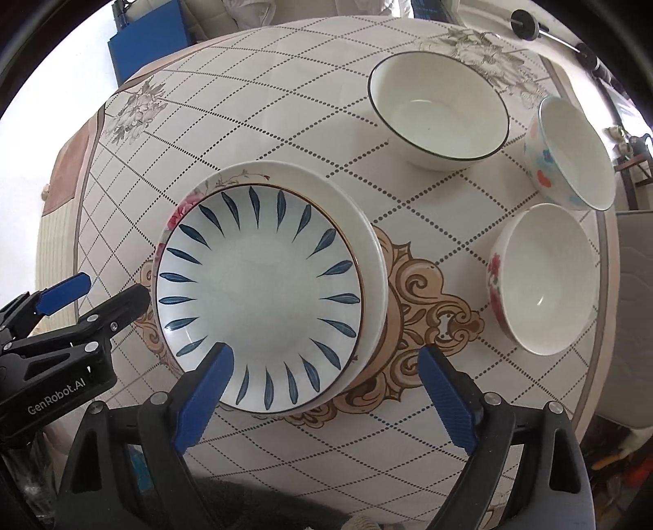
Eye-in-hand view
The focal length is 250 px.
Is it the rose plate at pixel 366,230 or the spot at 297,374 that's farther from the camera?
[a] the spot at 297,374
[b] the rose plate at pixel 366,230
Answer:
a
I want to know how far the spot at 491,316 is from the rose plate at pixel 366,230.
[a] 141 mm
[b] 264 mm
[c] 76 mm
Answer:
a
Please give distance of the spot at 213,476 from the blue-leaf plate at pixel 259,300.
[a] 1088 mm
[b] 552 mm
[c] 2144 mm
[d] 280 mm
Answer:
d
How far does the spot at 297,374 sit from the spot at 194,245?
[a] 430 mm
[b] 247 mm
[c] 142 mm
[d] 748 mm
Answer:
c
quick q: the blue-leaf plate at pixel 259,300 farther from cam than the spot at 383,267?
[a] Yes
[b] No
Answer:
a
